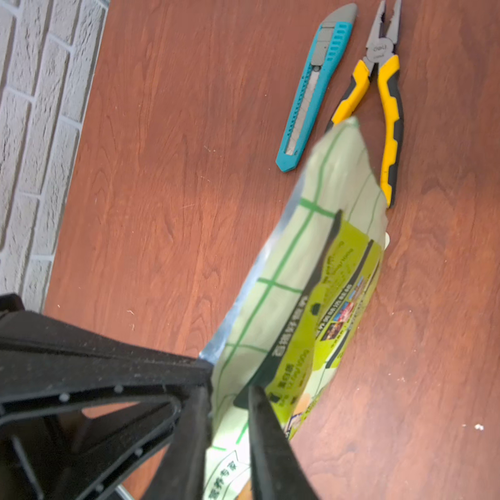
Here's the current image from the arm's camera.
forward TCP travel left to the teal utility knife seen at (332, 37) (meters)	0.278
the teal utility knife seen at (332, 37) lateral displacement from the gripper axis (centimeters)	right 10.0
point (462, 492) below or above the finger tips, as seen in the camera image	below
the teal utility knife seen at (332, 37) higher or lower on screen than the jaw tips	higher
